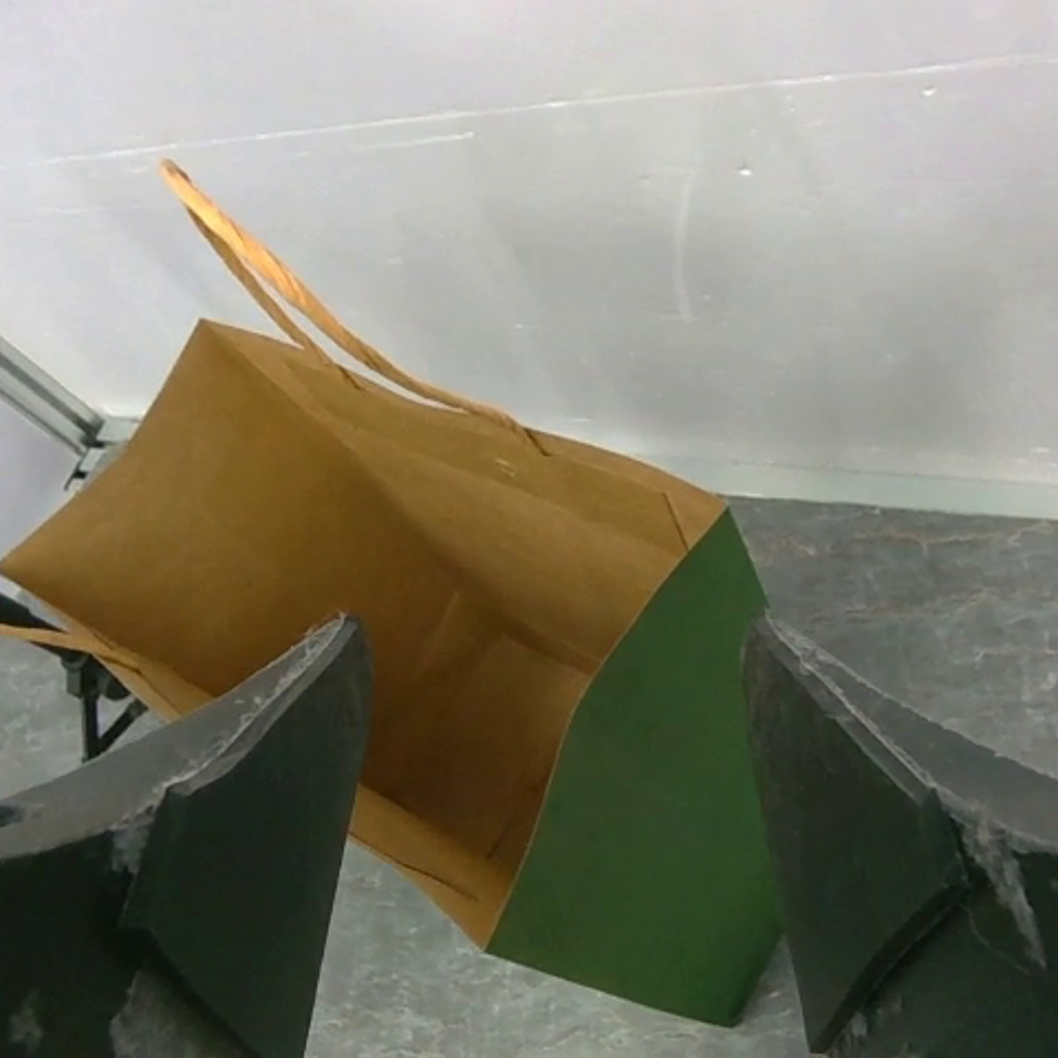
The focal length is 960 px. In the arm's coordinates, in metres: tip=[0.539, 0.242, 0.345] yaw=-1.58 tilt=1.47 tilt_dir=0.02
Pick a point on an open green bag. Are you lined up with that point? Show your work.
Open green bag: pixel (649, 750)
Spot straight below the gripper: (804, 968)
Gap right in the picture ≈ -0.010 m
Gap up in the picture ≈ 0.019 m
Picture right, in the arm's axes = (cos(yaw), sin(yaw)) = (cos(-1.58), sin(-1.58)) = (-0.009, -1.000)
Picture up, in the arm's axes = (-sin(yaw), cos(yaw)) = (1.000, -0.009)
Move = gap right × picture right + gap up × picture up = -0.010 × (-0.009, -1.000) + 0.019 × (1.000, -0.009) = (0.019, 0.010) m
New position = tip + move = (0.539, 0.242) + (0.019, 0.010) = (0.558, 0.252) m
Distance to move = √(0.019² + 0.010²) = 0.021 m
Lined up (within 0.02 m)? 0.021 ≥ 0.02, so no
